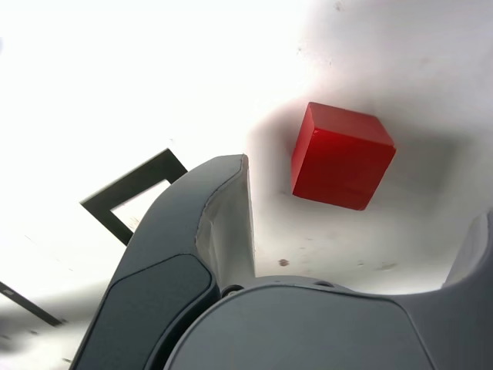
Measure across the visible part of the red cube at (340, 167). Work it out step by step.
True size ≈ 5.2 cm
Endpoints: (332, 203), (353, 112)
Apparent size = √((353 - 332)² + (203 - 112)²) = 93 px
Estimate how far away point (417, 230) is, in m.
0.212
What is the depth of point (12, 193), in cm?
24.1
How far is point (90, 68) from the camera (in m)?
0.177
